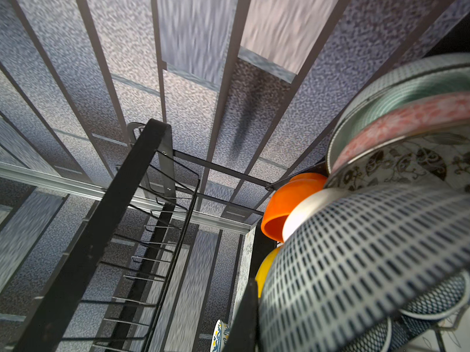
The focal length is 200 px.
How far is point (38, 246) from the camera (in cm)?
58.8
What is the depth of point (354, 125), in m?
0.12
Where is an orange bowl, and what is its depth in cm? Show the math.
Location: (306, 184)
Opposite edges: (265, 235), (312, 172)
Apparent size = √((312 − 265)² + (235 − 172)²) = 79 px
Actual size ≈ 8.7 cm
Distance = focal length × actual size ÷ apparent size = 200 × 8.7 ÷ 79 = 22.0 cm
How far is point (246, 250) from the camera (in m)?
0.70
